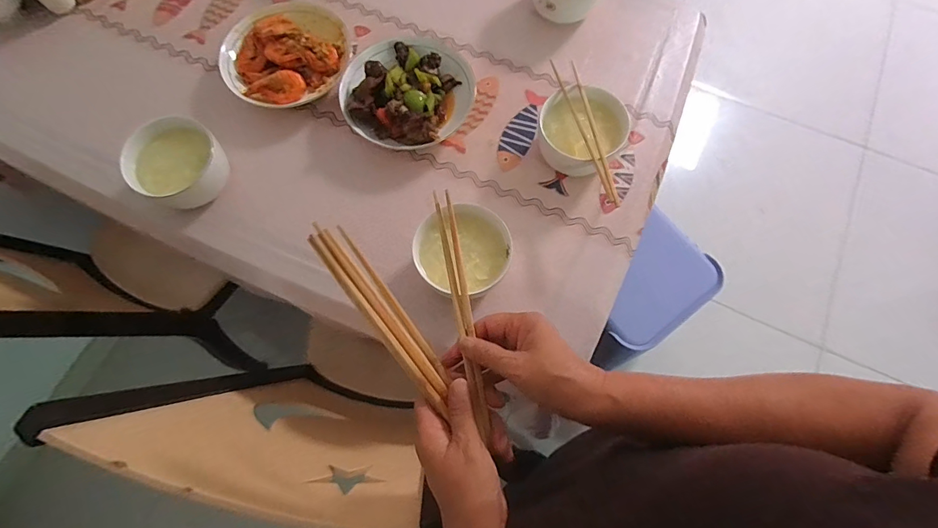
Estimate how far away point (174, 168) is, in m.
0.57
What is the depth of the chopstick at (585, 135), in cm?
57.0
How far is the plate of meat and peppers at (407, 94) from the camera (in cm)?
64.3
